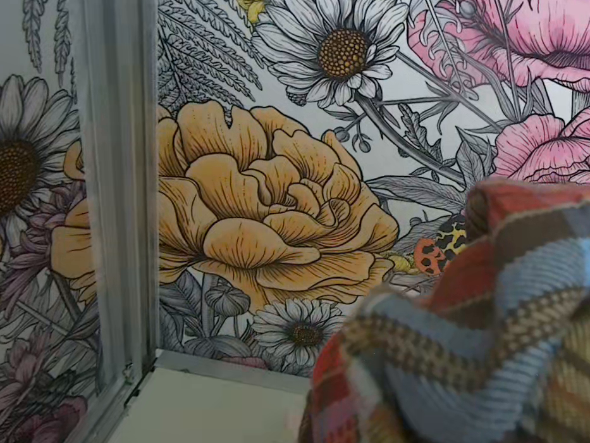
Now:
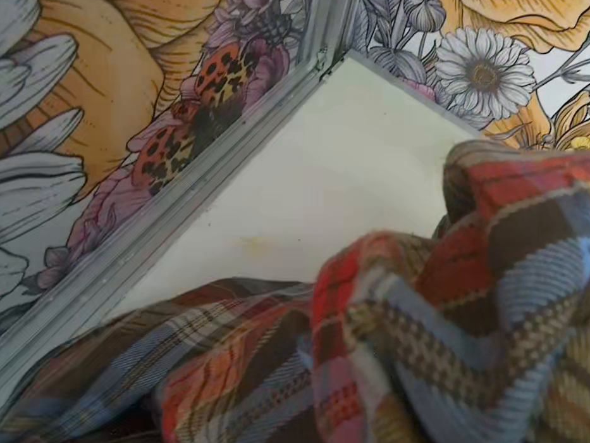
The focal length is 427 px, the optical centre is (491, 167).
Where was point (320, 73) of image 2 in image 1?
[128, 394]
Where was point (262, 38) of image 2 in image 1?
[31, 416]
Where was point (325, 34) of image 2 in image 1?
[128, 350]
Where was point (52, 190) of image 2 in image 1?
out of view
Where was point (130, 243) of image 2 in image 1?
out of view
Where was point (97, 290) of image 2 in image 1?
out of view
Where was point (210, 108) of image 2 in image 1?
out of view
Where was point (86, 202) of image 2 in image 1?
out of view
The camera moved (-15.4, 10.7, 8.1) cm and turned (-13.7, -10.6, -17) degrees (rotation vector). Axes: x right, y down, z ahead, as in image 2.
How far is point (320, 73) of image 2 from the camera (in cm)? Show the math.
In image 1: (128, 394)
Lens distortion: small, but non-square pixels can throw off triangulation
Estimated depth ~ 53.4 cm
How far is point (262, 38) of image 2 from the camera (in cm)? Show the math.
In image 1: (31, 416)
Lens distortion: small, but non-square pixels can throw off triangulation
Estimated depth ~ 42.4 cm
